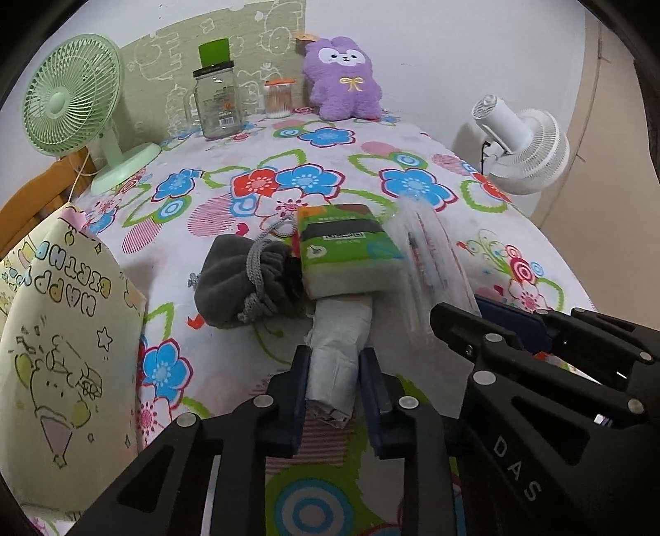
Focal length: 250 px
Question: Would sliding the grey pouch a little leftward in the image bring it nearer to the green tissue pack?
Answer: no

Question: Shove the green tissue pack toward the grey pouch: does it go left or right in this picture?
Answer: left

